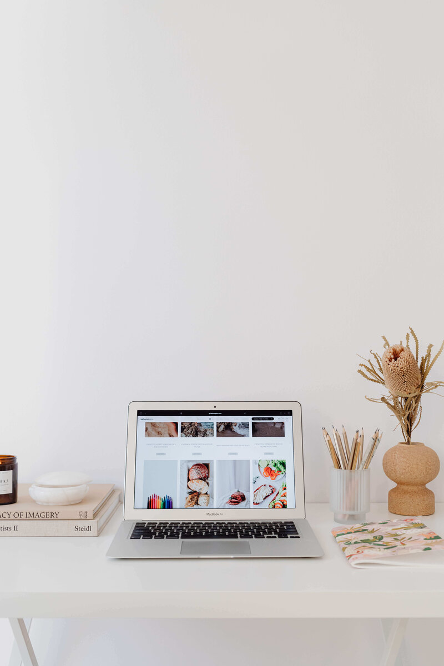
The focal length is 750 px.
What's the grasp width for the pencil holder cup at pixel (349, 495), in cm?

7.0 centimeters

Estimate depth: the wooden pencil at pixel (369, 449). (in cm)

135.6 centimeters

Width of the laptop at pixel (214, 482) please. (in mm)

319 millimeters

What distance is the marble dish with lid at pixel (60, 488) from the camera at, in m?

1.308 meters

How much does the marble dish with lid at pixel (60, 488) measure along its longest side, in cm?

11.0 centimeters

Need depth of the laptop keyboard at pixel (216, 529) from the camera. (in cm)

128.1 centimeters

